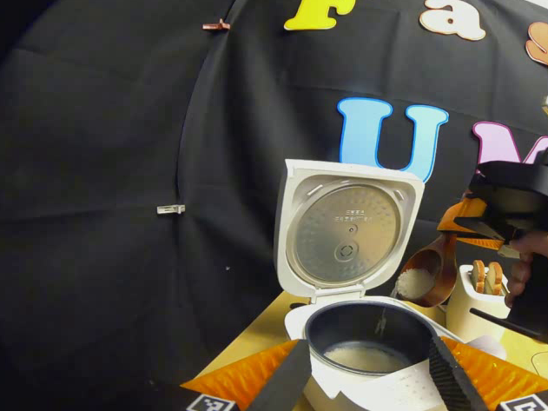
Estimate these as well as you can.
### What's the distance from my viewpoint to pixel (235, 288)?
about 95.0 cm

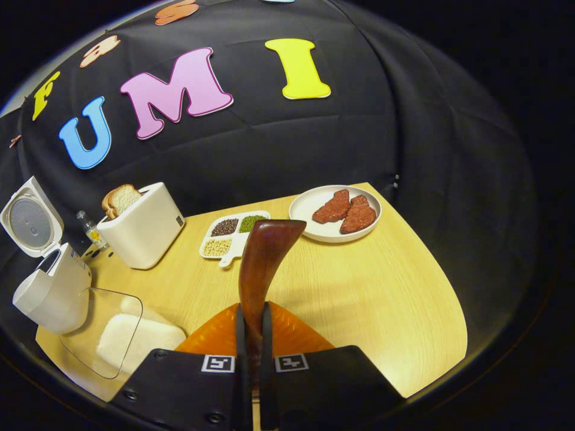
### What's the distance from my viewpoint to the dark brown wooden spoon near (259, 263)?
about 9.9 cm

